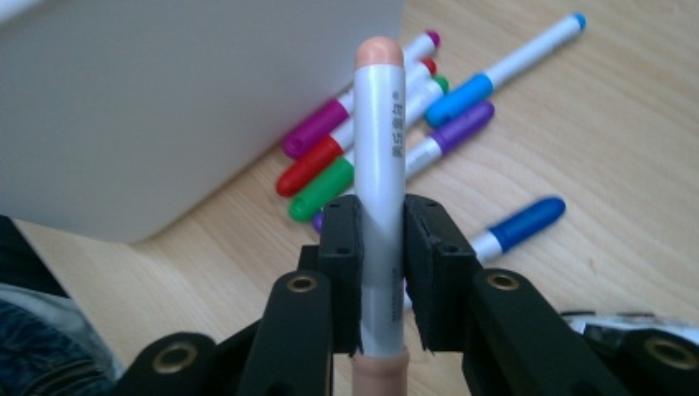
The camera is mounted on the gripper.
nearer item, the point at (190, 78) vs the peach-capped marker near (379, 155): the peach-capped marker near (379, 155)
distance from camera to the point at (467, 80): 10 inches
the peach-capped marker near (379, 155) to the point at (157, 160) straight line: 5 inches
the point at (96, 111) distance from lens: 5 inches
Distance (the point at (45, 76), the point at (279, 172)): 5 inches
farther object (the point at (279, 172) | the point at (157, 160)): the point at (279, 172)
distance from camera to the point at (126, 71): 5 inches
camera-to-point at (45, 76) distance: 4 inches
